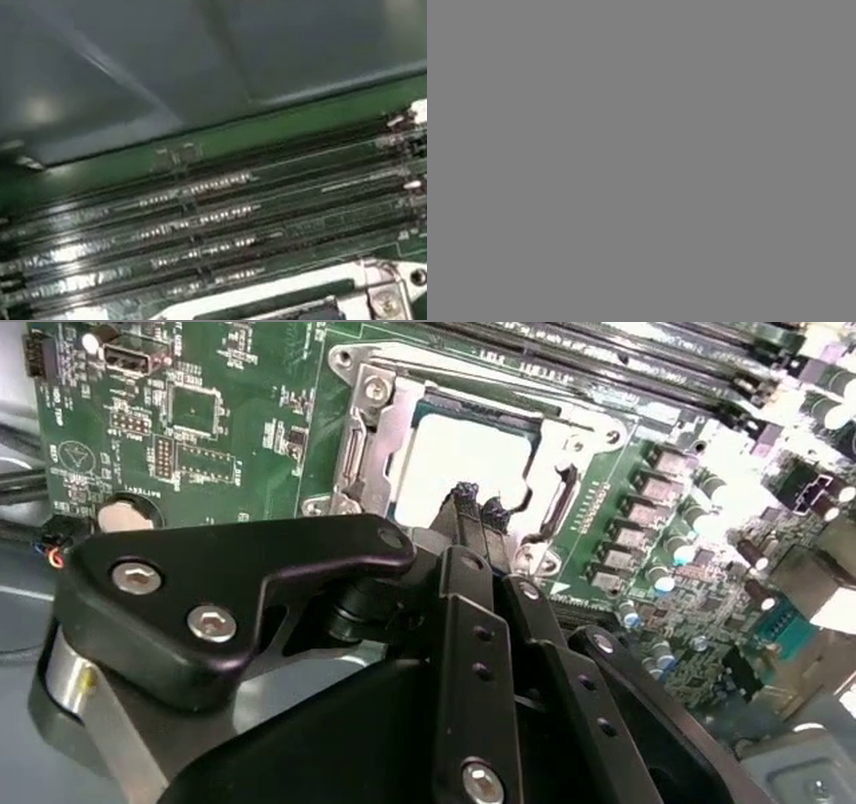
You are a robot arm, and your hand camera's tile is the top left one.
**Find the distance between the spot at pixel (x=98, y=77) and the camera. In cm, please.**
13.6 cm

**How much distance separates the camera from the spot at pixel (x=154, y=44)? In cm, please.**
12.0 cm

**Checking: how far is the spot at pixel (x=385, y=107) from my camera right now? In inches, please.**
7.7 in

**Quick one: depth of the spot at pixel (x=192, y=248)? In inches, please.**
7.9 in

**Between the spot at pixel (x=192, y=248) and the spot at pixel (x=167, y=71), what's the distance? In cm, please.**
7.9 cm

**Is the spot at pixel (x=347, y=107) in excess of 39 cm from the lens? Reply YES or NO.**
NO

